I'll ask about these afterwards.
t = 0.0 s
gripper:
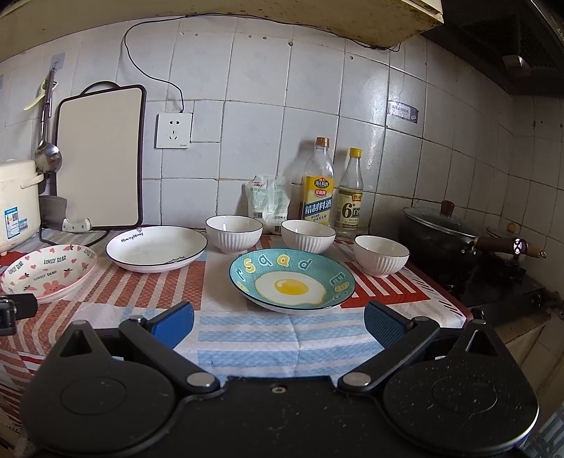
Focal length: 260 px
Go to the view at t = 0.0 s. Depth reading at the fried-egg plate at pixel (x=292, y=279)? 44.7 centimeters
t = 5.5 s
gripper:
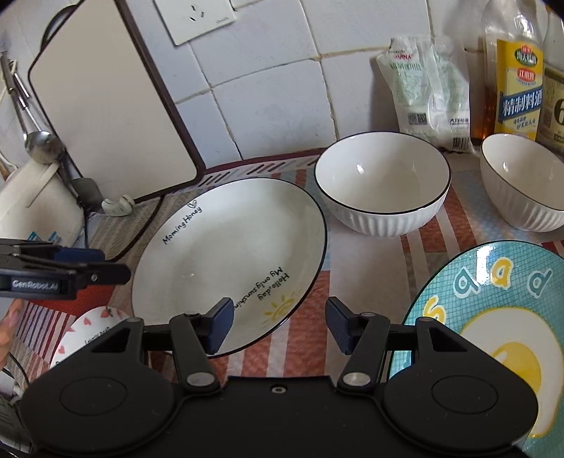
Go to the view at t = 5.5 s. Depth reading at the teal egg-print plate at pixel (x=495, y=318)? 13.9 centimeters
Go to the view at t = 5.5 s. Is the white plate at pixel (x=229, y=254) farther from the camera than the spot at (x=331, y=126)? no
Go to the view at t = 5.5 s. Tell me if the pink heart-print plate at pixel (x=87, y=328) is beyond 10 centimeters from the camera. yes
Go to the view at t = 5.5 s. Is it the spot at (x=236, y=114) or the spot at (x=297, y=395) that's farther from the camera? the spot at (x=236, y=114)
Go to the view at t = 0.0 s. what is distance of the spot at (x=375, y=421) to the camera 4.1 centimeters
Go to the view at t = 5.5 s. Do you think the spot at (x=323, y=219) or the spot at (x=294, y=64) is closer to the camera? the spot at (x=323, y=219)
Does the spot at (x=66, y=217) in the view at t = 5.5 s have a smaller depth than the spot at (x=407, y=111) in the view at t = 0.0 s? yes
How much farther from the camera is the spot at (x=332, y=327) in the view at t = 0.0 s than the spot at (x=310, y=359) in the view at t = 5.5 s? 16.0 centimeters
